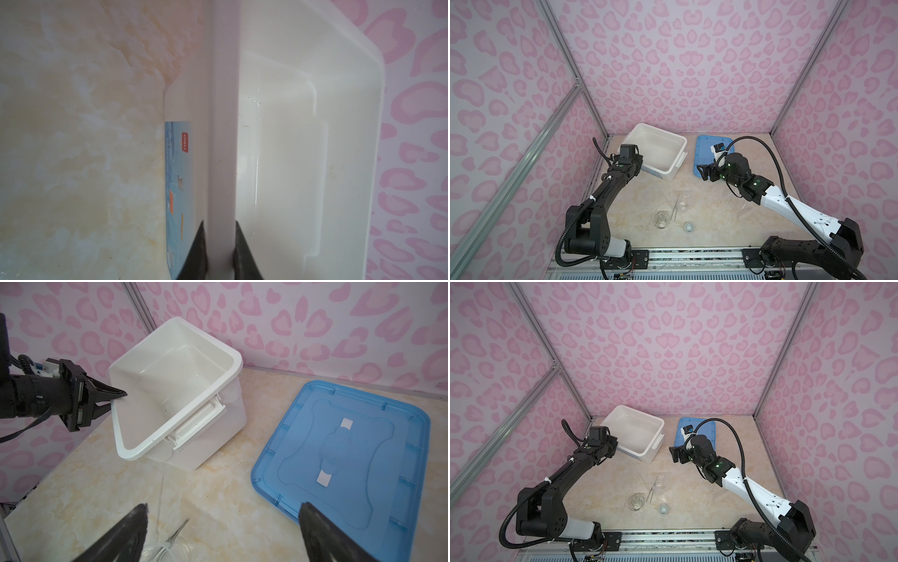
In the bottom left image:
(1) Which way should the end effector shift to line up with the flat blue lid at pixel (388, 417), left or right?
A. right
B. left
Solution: A
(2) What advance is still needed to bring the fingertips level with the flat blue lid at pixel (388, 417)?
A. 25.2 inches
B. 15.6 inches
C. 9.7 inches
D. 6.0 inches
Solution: C
